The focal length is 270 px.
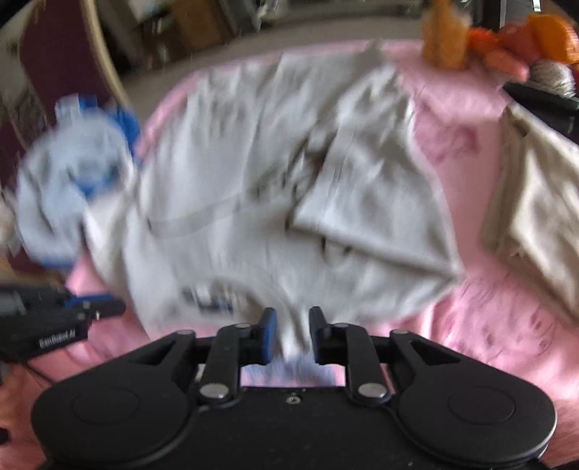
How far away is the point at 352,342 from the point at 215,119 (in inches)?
16.67

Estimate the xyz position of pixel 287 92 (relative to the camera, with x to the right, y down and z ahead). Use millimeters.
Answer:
(-12, -250, 382)

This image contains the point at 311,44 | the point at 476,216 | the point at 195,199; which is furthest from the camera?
the point at 311,44

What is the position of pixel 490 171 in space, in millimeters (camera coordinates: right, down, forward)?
(223, -86, 235)

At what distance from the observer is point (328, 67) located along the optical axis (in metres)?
0.402

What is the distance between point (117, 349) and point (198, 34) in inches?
94.95

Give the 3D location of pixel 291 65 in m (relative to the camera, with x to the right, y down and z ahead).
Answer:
(-0.006, -0.350, 0.430)

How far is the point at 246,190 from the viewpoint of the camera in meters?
0.295

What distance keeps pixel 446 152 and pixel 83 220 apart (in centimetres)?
50.7

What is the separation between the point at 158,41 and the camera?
162.1 centimetres

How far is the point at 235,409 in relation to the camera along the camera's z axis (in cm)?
4.9

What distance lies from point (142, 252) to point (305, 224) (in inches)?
8.01

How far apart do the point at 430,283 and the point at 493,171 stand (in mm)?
168

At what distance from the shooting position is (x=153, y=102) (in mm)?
1500

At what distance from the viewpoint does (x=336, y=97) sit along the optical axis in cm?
34.6

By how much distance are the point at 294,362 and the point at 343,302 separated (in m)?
0.062

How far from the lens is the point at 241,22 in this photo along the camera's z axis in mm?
1634

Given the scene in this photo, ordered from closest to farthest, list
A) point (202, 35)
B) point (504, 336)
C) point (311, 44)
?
1. point (504, 336)
2. point (311, 44)
3. point (202, 35)

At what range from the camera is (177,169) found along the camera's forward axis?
13.71 inches

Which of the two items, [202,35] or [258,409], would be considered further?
[202,35]

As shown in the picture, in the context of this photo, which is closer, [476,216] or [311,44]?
[476,216]

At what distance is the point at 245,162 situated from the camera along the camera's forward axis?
1.047 feet

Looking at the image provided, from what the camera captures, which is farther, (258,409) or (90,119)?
(90,119)
